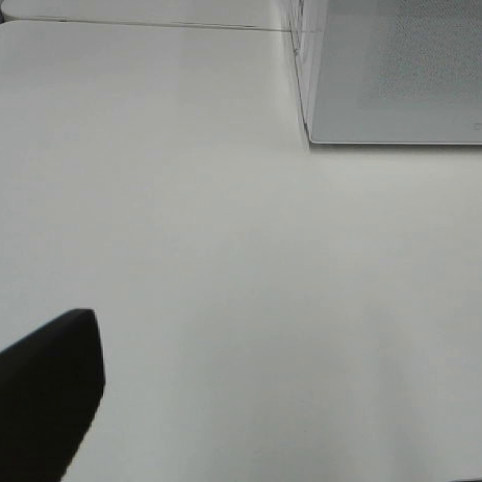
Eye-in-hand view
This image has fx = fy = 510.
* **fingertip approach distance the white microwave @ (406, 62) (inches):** 14
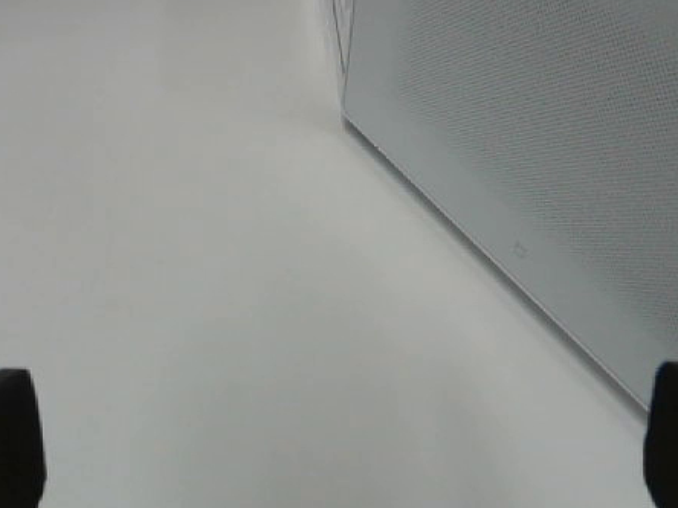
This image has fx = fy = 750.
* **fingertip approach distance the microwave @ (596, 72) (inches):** 9
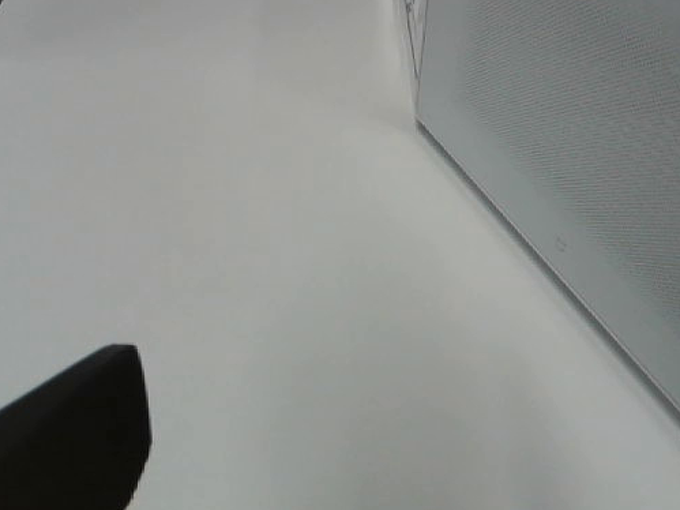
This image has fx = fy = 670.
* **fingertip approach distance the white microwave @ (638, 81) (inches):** 9
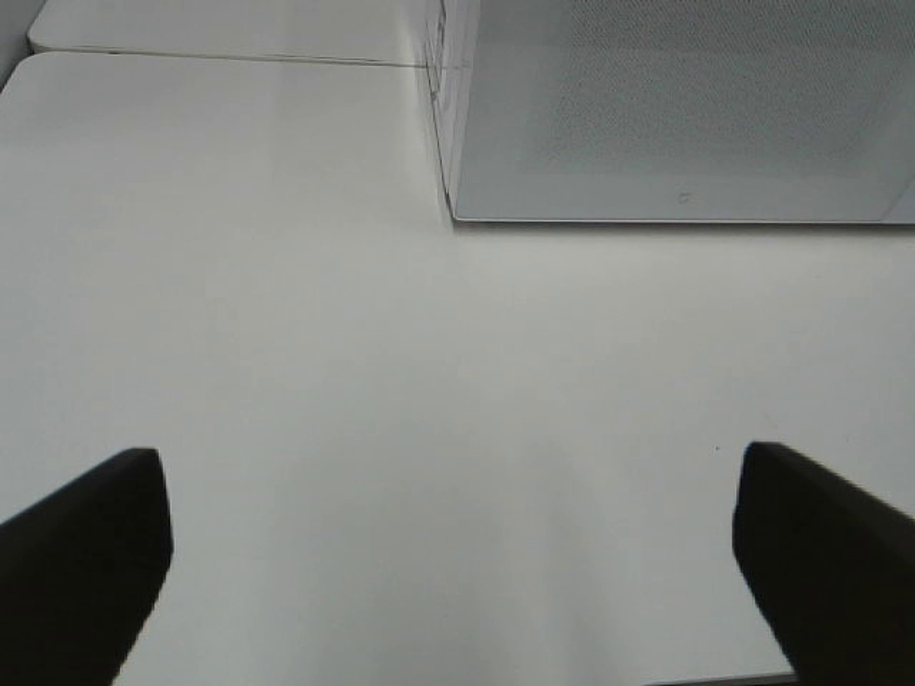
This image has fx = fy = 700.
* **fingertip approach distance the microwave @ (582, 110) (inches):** 15
